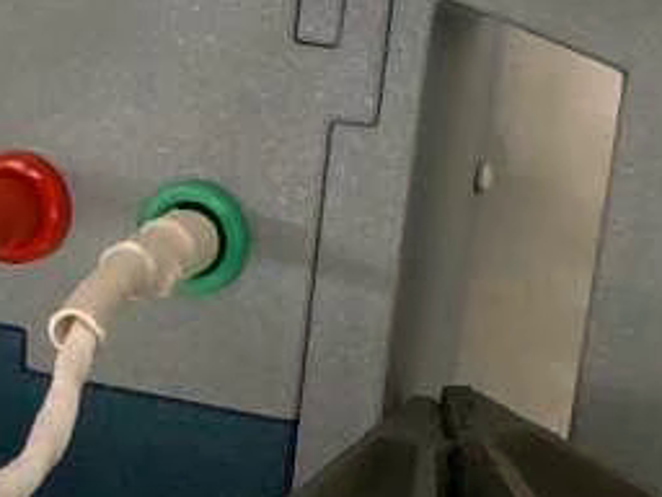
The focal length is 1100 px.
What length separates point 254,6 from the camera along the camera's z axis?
0.127m

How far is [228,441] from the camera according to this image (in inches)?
5.42

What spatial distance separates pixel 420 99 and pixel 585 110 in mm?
88

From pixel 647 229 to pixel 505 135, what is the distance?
0.274 ft

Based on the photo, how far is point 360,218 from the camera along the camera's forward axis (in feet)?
0.423

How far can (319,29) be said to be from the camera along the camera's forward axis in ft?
0.414

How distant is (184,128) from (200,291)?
2.0cm

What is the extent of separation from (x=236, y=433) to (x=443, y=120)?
0.047 m

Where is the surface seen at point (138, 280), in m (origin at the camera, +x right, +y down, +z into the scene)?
(-0.019, 0.003, 0.113)

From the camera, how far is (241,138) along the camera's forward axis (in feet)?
0.428

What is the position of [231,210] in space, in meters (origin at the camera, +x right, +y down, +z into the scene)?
(-0.012, -0.004, 0.131)

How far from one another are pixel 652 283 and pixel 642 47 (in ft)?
0.092

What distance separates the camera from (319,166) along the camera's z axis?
12.9cm

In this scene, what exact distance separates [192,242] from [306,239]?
1.4cm

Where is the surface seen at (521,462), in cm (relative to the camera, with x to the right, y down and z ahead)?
(1.9, 2.1, 11.1)

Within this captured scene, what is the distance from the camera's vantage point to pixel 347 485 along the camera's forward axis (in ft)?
0.340

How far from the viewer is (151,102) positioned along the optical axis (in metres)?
0.132

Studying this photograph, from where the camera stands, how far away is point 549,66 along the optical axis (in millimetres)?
205
